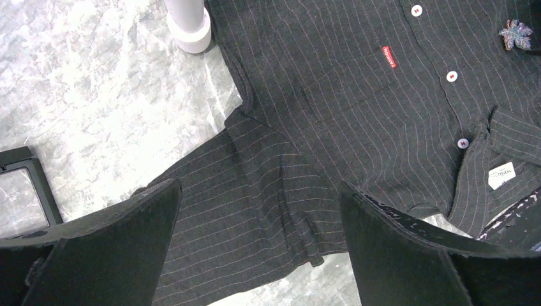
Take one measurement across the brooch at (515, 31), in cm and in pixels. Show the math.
Physical span ~ 3.1 cm
Opposite edges: (515, 19), (515, 46)
Apparent span = 46 - 19 = 27 px
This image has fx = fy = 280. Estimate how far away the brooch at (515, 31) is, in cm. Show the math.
Distance from the camera = focal length * physical span / apparent span = 280 * 3.1 / 27 = 32.1 cm
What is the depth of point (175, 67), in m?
0.263
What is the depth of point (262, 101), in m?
0.273
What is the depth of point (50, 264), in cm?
6.3
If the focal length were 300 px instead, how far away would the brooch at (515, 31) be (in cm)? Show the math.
Distance from the camera = focal length * physical span / apparent span = 300 * 3.1 / 27 = 34.4 cm
